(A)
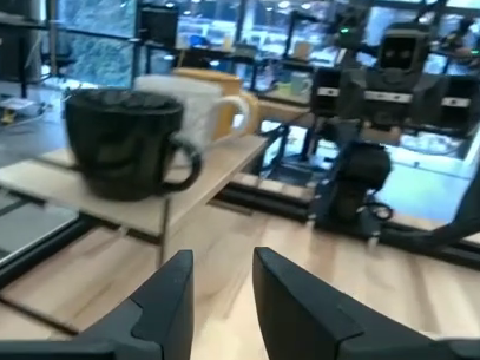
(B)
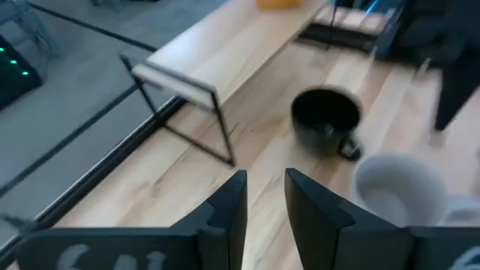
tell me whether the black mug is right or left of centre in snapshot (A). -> Left
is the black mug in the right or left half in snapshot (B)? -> Right
